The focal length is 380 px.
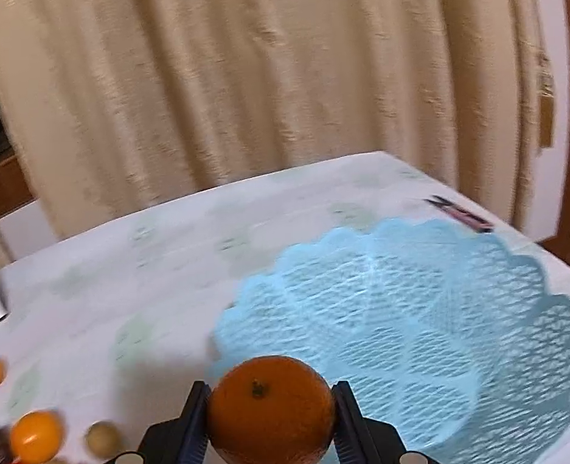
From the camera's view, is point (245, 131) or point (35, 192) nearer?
point (35, 192)

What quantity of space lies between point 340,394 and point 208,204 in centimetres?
43.0

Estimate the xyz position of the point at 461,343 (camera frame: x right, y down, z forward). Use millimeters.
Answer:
(122, 72, 228)

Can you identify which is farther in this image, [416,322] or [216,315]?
[216,315]

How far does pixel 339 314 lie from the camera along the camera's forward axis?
26.7cm

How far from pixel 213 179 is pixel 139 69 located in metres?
0.275

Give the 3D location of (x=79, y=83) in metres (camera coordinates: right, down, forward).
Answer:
(-0.363, -0.287, 0.572)

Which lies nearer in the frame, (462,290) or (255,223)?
(462,290)

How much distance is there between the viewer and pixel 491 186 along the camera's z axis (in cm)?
85.1

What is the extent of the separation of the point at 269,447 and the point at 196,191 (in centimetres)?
75.1

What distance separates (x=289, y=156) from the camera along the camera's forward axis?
71.6 cm

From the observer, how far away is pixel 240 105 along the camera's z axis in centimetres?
73.8

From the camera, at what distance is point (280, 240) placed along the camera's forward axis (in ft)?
1.309

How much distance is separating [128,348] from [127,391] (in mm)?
51

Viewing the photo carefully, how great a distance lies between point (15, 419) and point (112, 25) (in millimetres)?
669

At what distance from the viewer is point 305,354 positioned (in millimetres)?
241

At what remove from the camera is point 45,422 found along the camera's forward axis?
199 millimetres

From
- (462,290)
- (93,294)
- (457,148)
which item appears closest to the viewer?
(462,290)

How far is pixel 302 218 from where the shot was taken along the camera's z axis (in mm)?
431

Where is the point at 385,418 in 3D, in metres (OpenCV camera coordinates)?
(0.060, 0.105, 0.191)

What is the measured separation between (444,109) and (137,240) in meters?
0.688

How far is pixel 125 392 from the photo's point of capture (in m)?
0.248

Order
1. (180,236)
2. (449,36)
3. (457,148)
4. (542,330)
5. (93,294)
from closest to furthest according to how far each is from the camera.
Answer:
(542,330) → (93,294) → (180,236) → (449,36) → (457,148)
